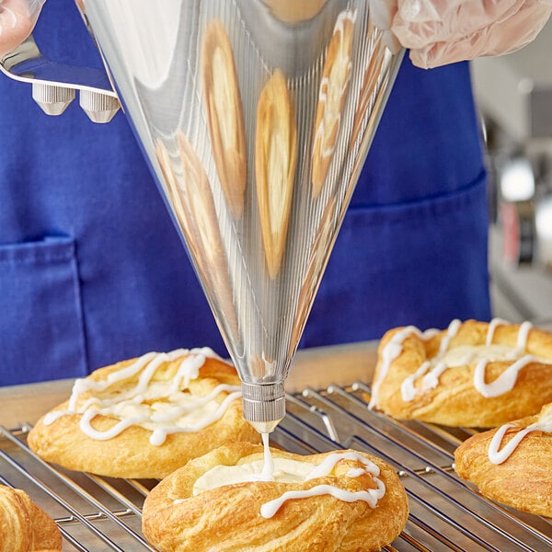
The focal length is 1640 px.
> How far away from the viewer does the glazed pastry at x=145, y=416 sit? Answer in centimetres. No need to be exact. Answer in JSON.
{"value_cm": 73}
